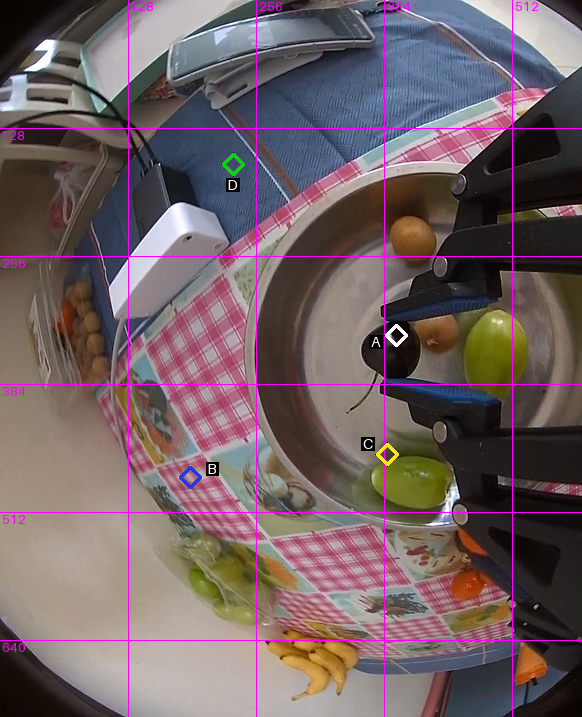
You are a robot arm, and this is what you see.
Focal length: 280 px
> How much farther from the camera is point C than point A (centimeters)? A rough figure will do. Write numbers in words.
Seven centimetres.
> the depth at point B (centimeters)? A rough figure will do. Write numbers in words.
Twenty-seven centimetres.
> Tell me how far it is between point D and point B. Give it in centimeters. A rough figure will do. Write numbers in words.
Thirty-two centimetres.
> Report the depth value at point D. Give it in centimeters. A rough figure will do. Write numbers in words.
Eighteen centimetres.
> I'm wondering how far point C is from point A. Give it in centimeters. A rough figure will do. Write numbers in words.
Eleven centimetres.
